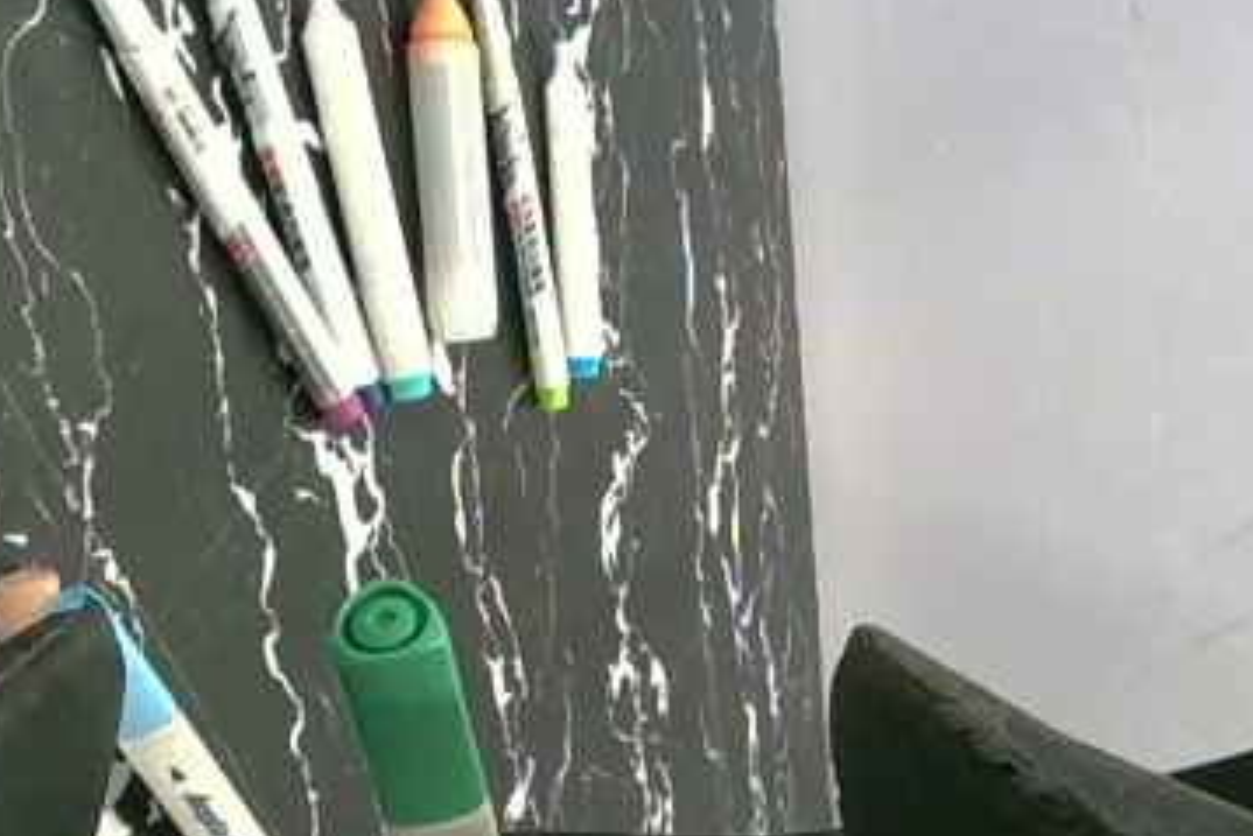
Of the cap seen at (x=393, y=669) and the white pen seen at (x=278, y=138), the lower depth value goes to the cap.
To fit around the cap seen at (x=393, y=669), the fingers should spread 1.1 centimeters.
